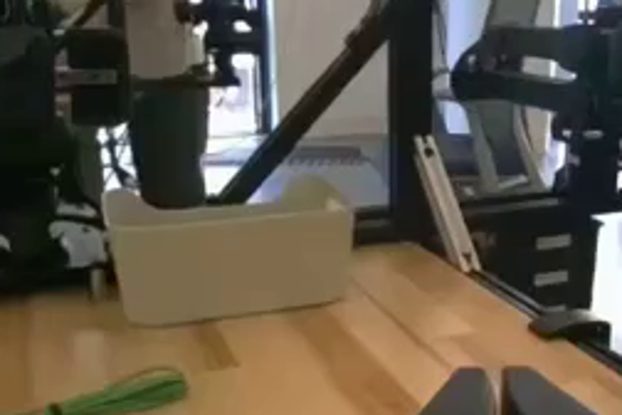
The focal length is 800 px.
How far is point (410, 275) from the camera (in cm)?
74.1
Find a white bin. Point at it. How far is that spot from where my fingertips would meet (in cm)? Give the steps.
Where the fingertips would meet: at (499, 410), depth ≈ 11.0 cm
White bin: at (213, 263), depth ≈ 61.6 cm
Forward = object depth - fingertip depth = 61.6 - 11.0 = 50.6 cm
Right of the fingertips ≈ -17.3 cm
Down from the fingertips ≈ -2.5 cm
Total distance = √(forward² + right² + down²) = √(50.6² + (-17.3)² + (-2.5)²) = 53.5 cm
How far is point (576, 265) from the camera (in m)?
0.928
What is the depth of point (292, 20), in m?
3.782
